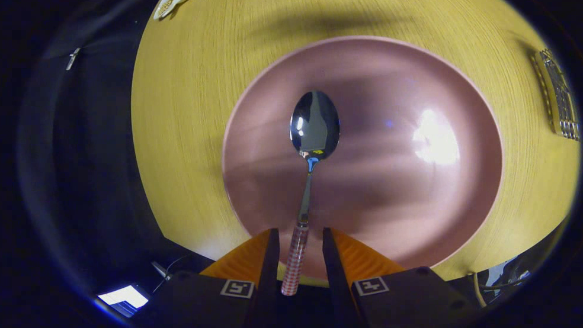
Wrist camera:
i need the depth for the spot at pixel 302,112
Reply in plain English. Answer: About 132 mm from the camera.
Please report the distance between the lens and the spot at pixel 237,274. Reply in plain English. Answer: The depth is 81 mm.
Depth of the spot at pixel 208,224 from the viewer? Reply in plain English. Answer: I'd say 239 mm.
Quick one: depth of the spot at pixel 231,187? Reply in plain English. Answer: It's about 157 mm away.
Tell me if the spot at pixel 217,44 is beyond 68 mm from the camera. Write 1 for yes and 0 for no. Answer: 1
